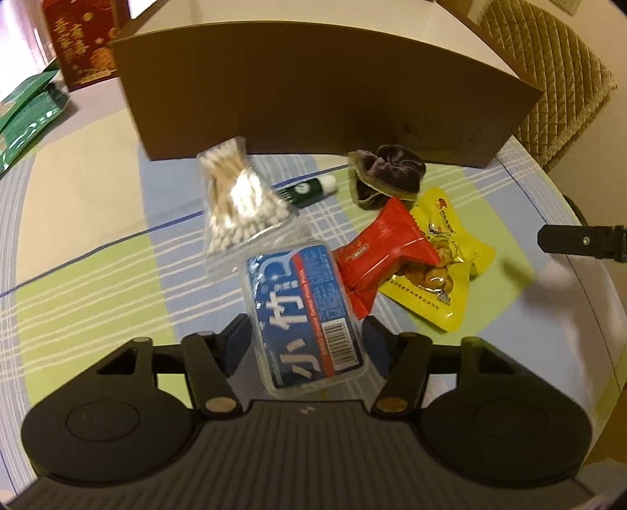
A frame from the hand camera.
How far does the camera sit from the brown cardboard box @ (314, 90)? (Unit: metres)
The camera is separated from the brown cardboard box @ (314, 90) by 0.180 m.

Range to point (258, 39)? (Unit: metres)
Point (258, 39) lies at roughly 0.139 m from the camera.

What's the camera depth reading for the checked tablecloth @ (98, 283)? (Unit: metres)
The checked tablecloth @ (98, 283) is at a depth of 0.171 m.

